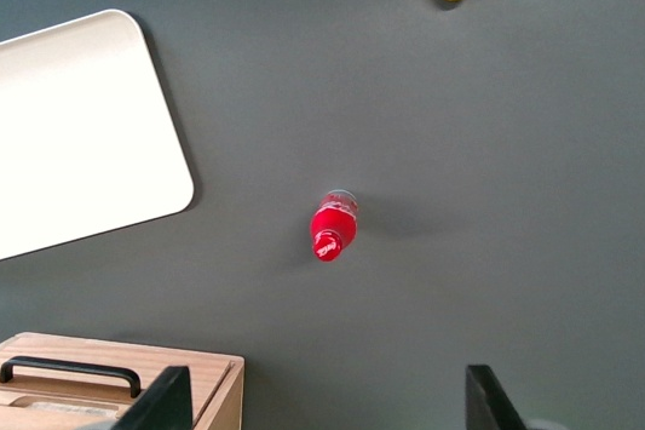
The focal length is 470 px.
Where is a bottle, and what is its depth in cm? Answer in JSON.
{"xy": [335, 219], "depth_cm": 50.8}
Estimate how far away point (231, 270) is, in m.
0.640
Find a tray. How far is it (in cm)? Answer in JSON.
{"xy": [72, 155], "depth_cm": 61.3}
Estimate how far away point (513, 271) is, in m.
0.632
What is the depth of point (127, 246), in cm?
63.7
